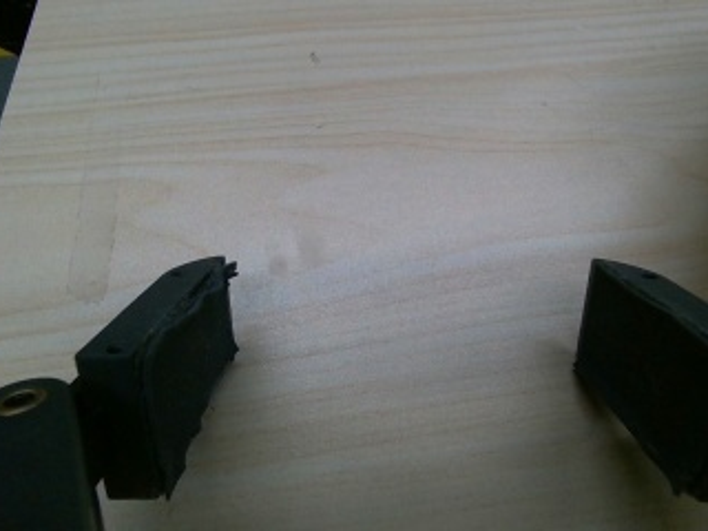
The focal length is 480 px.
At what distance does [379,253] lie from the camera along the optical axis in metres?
0.117

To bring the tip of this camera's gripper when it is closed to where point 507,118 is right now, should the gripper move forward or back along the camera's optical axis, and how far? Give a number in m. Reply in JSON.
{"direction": "forward", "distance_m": 0.024}

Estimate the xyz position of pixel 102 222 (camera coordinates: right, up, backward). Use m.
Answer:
(-0.064, 0.011, -0.123)

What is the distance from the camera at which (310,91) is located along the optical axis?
14.4 centimetres

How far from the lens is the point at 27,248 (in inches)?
4.73

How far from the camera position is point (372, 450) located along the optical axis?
95mm

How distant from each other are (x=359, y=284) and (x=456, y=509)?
5.1 cm

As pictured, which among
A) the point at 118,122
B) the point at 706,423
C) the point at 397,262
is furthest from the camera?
the point at 118,122

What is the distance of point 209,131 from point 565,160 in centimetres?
10.0

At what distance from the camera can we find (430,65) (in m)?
0.149

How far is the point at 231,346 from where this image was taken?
102 mm

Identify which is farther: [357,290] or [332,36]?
[332,36]

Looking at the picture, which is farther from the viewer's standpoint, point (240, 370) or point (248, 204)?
point (248, 204)

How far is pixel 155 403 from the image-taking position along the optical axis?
6.6 centimetres

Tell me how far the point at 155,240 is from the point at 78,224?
2.1 centimetres

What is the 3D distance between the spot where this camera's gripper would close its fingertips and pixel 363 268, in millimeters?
12

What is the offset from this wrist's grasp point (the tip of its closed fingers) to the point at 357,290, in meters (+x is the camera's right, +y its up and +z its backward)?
(-0.012, 0.002, 0.001)

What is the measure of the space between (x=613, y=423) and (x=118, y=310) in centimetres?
11.0

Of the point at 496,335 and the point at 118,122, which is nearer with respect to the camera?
the point at 496,335

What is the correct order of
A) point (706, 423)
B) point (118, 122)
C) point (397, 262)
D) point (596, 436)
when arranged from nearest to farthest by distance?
point (706, 423) < point (596, 436) < point (397, 262) < point (118, 122)

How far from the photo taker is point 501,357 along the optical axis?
10.3 centimetres

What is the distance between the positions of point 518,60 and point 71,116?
0.446ft

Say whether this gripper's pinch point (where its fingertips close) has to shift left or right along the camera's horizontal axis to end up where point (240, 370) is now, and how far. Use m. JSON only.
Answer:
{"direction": "left", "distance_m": 0.037}

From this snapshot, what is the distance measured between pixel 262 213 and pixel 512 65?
0.299 feet

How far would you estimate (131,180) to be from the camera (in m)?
0.130

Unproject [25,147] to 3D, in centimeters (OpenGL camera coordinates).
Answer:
(-9.2, 3.3, -13.6)

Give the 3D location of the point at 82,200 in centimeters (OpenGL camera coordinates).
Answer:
(-7.1, 1.7, -12.7)
